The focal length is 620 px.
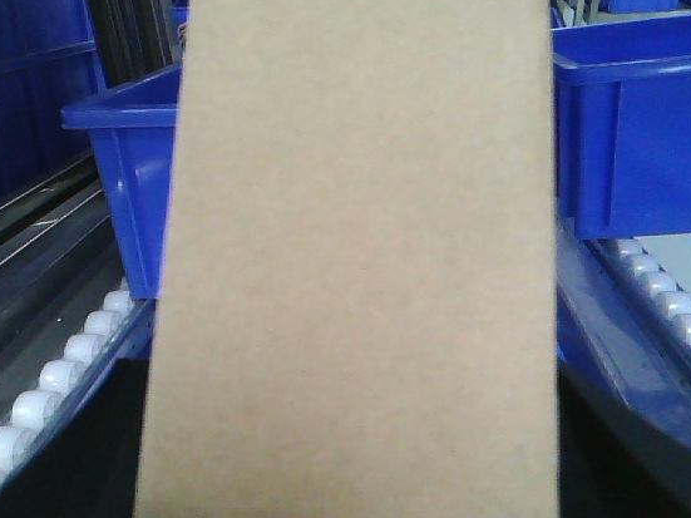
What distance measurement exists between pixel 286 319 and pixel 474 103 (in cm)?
3.8

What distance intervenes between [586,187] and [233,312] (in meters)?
0.549

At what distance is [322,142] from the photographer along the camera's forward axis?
0.266ft

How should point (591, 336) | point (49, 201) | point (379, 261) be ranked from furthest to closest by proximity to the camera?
point (49, 201) > point (591, 336) > point (379, 261)

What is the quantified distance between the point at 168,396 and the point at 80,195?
758 millimetres

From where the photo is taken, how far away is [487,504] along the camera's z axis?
0.268 ft

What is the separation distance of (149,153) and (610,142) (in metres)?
0.393

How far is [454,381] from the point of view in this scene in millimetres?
81

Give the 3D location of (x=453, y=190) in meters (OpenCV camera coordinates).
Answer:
(0.014, -0.009, 0.081)

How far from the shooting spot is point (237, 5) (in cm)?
8.4

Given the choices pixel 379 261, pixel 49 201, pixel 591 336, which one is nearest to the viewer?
pixel 379 261

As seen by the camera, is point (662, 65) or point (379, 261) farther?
point (662, 65)

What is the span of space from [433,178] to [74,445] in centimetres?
6.0

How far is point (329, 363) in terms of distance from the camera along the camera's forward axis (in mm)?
81

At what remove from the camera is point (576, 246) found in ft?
1.933

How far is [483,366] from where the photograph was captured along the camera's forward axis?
8.2cm

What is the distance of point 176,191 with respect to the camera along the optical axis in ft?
0.275

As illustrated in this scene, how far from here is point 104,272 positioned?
0.618 metres

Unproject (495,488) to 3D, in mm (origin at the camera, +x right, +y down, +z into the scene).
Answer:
(19, 29, 82)

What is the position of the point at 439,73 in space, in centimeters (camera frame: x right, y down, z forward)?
(1.3, -2.5, 8.3)

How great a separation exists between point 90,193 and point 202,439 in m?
0.759

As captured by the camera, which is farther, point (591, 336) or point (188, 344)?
point (591, 336)

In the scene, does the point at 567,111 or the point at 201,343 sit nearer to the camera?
the point at 201,343
